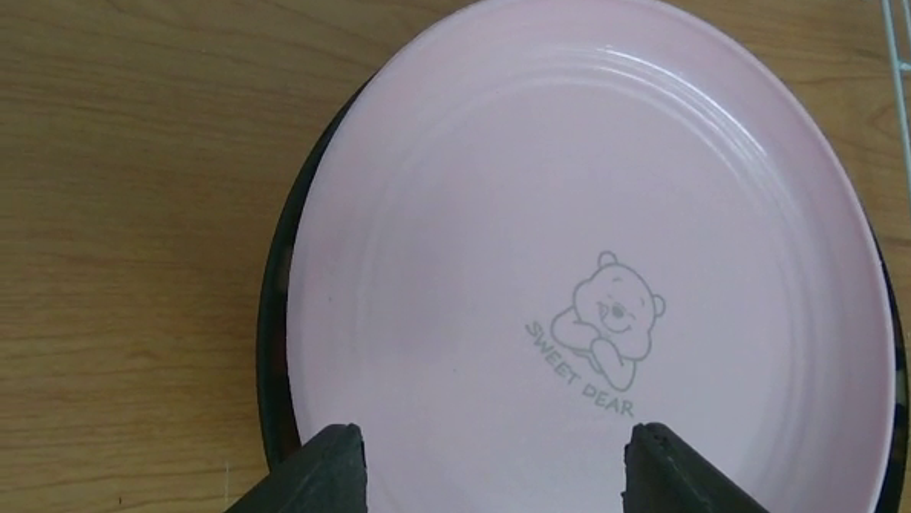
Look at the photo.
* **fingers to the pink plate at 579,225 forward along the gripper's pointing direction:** 0.11 metres
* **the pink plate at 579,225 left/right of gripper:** right
